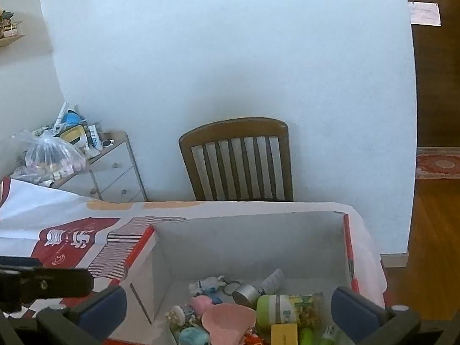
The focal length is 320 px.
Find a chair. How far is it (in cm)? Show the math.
Pixel: (237, 159)
Endpoints: (184, 163), (290, 158)
Size in pixels = sqrt((290 - 184)**2 + (163 - 158)**2) = 106 px
Real size ~ 44.8 cm
Depth = focal length * real size / size in pixels = 320 * 44.8 / 106 = 135.2 cm
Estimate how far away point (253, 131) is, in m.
1.24
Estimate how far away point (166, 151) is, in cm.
144.8
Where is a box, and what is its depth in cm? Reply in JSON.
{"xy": [246, 231], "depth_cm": 43.9}
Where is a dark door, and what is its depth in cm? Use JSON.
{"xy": [445, 53], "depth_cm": 195.8}
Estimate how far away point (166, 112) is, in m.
1.35
